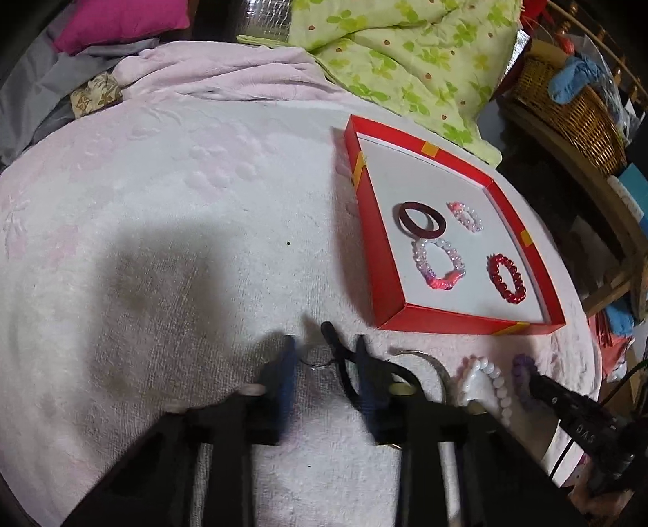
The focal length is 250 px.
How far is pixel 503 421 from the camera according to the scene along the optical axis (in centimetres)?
12.5

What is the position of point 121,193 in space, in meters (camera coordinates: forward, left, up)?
(0.145, 0.159, 0.059)

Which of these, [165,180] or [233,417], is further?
[165,180]

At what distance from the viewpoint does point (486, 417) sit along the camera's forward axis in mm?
59

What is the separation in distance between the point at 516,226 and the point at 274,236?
0.342 metres

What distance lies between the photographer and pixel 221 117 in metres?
0.250

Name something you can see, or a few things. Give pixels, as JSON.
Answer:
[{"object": "small ring", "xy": [319, 362]}]

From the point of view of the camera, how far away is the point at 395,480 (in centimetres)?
9.4

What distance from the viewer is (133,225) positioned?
0.438 feet

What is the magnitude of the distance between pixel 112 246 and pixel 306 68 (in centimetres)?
46.9

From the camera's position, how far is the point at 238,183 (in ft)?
0.610

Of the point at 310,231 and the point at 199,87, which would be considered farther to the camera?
the point at 199,87

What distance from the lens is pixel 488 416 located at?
59 mm

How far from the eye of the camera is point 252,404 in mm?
73

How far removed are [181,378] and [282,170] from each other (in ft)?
0.603

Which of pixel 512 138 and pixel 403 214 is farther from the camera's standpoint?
pixel 512 138

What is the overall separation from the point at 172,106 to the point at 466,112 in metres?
0.862

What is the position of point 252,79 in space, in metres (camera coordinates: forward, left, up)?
(0.336, 0.122, 0.323)
